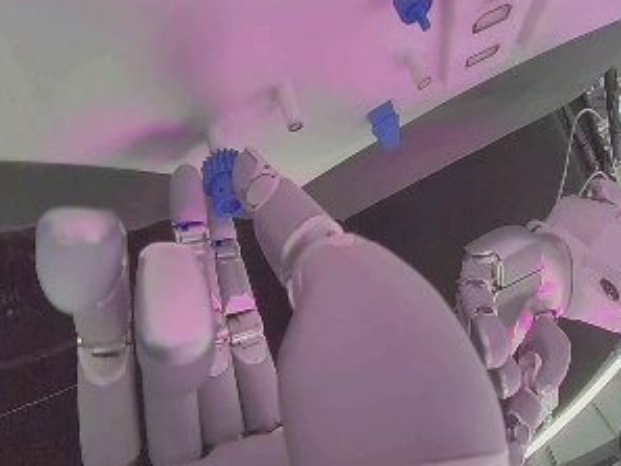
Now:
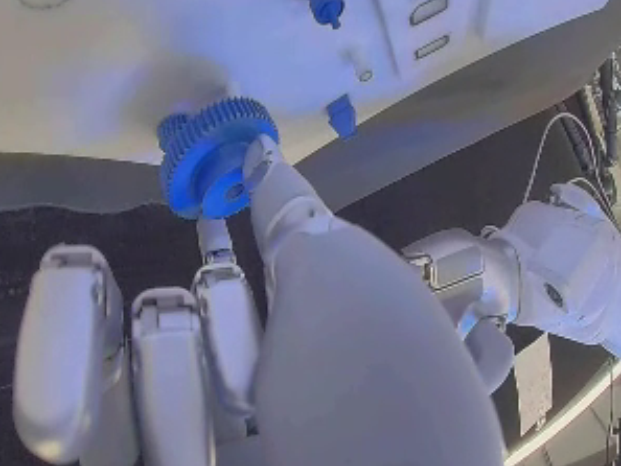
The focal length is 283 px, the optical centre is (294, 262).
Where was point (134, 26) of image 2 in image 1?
[183, 4]
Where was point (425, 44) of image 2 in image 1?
[478, 53]
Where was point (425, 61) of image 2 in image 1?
[473, 69]
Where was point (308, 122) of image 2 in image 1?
[345, 129]
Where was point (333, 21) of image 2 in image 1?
[421, 21]
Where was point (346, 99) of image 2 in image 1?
[389, 105]
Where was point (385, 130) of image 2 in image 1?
[414, 136]
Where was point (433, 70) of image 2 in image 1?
[475, 77]
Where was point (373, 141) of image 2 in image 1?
[399, 147]
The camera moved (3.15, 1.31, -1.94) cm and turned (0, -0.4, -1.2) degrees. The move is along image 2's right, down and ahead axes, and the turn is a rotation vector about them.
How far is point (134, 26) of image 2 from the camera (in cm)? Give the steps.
Match in image 1: (183, 4)
Lens distortion: too large to triangulate
Depth by eye ≈ 8.5 cm
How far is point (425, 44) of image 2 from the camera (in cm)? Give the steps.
Match in image 1: (478, 53)
Lens distortion: too large to triangulate
Depth by eye ≈ 16.0 cm
